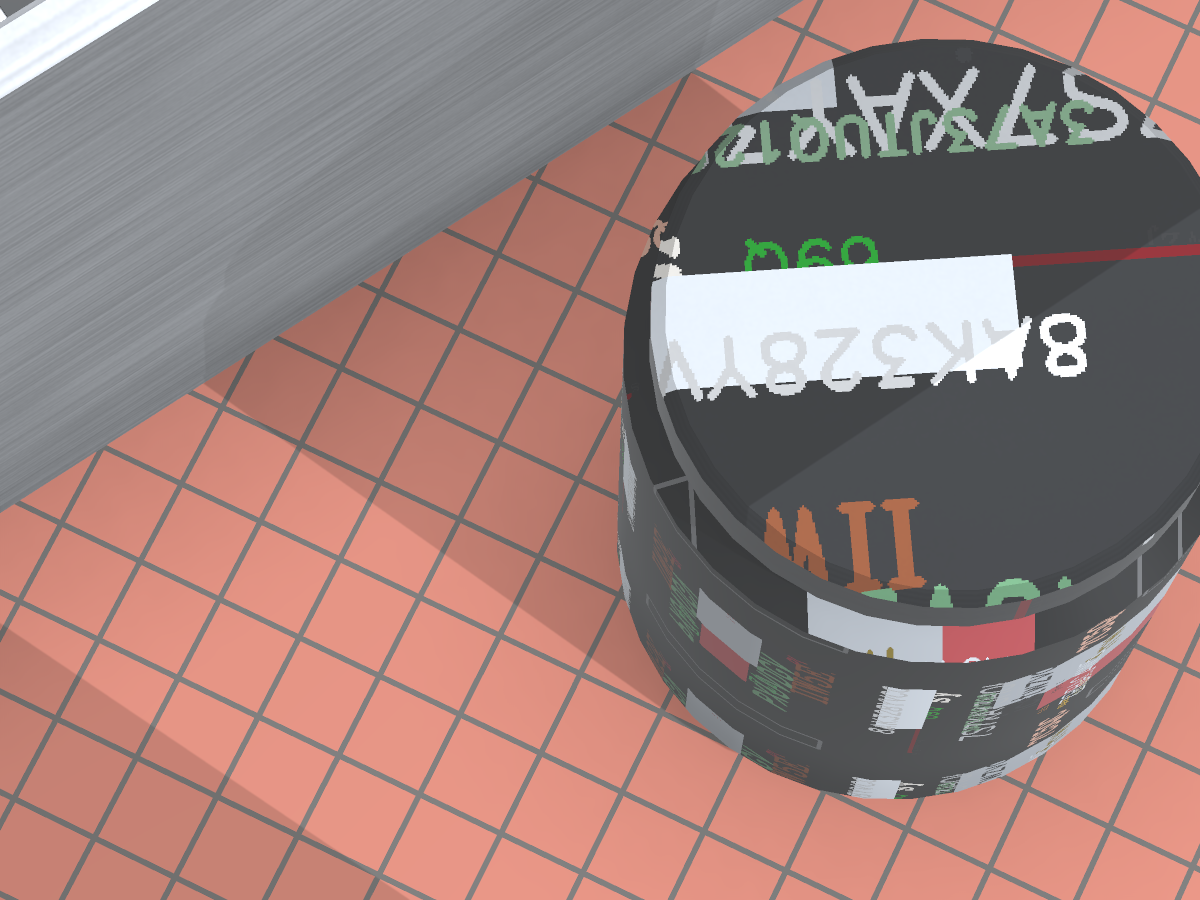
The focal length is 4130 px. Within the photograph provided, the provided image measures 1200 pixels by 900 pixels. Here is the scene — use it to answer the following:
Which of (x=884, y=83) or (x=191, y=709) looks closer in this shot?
(x=884, y=83)

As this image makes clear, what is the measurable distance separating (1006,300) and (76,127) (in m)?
0.13

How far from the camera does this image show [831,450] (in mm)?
564

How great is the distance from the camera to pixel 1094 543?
1.839 feet

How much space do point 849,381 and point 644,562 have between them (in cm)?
7.5

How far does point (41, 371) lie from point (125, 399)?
5.2cm

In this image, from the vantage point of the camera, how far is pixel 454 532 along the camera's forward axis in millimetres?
693

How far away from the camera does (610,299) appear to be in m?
0.70

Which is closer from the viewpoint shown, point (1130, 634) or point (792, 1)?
point (1130, 634)

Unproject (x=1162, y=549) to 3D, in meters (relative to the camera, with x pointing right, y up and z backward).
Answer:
(0.079, -0.014, -0.578)

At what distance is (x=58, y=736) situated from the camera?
68.3 cm

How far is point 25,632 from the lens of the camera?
688 mm

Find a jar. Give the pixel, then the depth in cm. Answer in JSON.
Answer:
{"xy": [912, 415], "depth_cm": 56.5}

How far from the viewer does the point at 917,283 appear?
57.0cm

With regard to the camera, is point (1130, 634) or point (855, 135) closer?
point (855, 135)

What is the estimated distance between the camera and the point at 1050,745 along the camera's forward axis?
673 mm

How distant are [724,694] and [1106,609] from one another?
8.6cm

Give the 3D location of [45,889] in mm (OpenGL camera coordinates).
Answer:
(-91, -72, -676)
